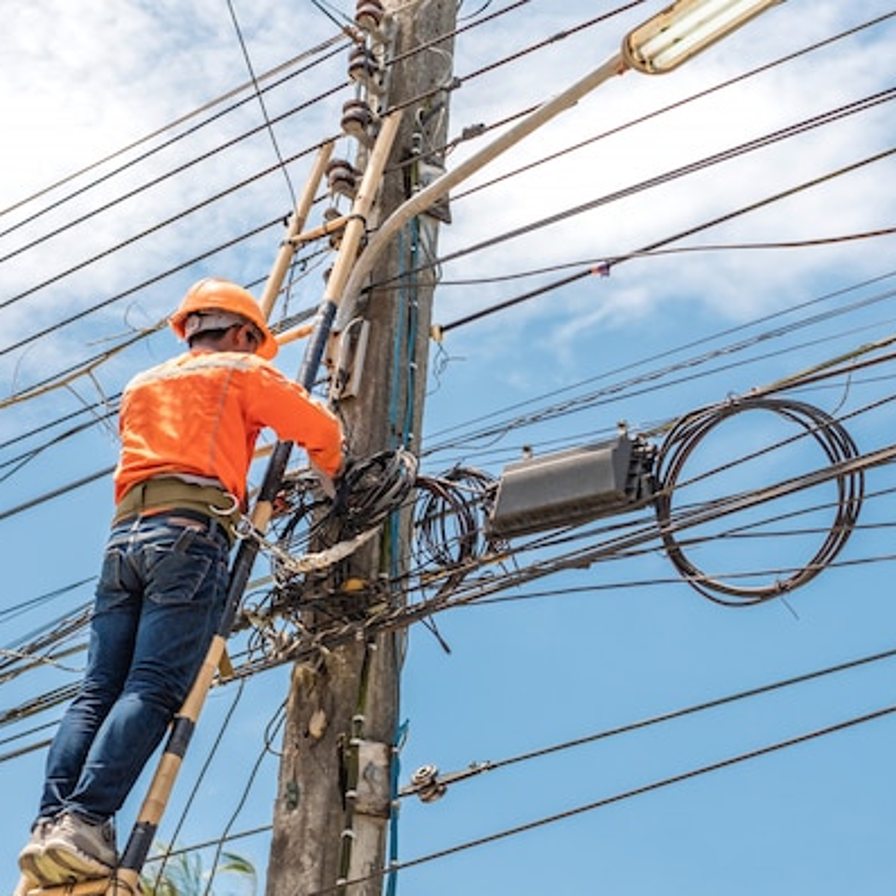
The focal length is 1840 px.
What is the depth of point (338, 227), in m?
8.062
